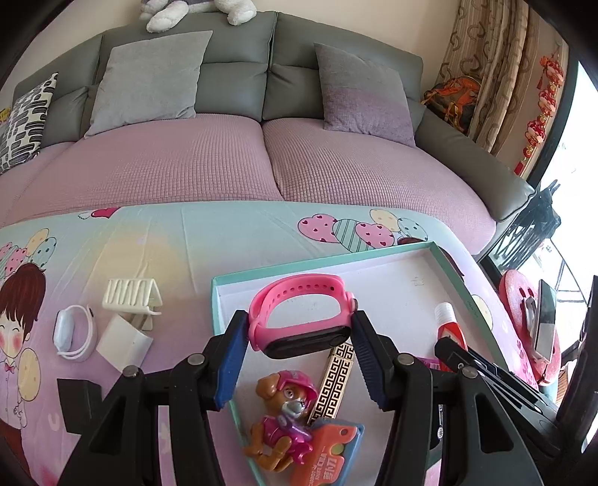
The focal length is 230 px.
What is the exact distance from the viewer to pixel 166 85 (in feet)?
1.517

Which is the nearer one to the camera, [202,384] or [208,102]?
[202,384]

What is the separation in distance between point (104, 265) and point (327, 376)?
26.6cm

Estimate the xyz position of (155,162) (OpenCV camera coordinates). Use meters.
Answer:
(-0.280, -0.188, 0.360)

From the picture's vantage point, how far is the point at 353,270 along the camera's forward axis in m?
0.260

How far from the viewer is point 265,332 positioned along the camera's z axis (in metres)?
0.106

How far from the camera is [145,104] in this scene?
1.497 ft

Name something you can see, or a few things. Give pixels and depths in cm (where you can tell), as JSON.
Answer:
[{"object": "pink watch", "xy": [302, 317]}, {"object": "gold patterned case", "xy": [334, 380], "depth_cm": 16.3}, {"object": "printed cloth", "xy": [148, 239], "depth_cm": 23.8}, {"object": "tray", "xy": [422, 248], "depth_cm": 28.6}, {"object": "white watch", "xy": [71, 333]}]

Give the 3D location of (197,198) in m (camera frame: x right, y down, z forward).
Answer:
(-0.162, -0.095, 0.338)

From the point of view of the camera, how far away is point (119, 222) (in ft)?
0.803

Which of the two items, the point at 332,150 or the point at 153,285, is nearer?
the point at 153,285

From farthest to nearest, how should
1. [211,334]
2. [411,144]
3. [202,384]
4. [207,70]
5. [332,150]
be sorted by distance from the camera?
1. [411,144]
2. [207,70]
3. [332,150]
4. [211,334]
5. [202,384]

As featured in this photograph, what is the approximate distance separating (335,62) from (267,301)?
85.8 centimetres

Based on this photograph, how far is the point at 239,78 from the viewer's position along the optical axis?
618mm

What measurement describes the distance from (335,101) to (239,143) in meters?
0.377

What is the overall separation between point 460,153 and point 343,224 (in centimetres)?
83.1

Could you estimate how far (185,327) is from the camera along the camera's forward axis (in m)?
0.186

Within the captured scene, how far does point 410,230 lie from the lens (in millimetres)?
343
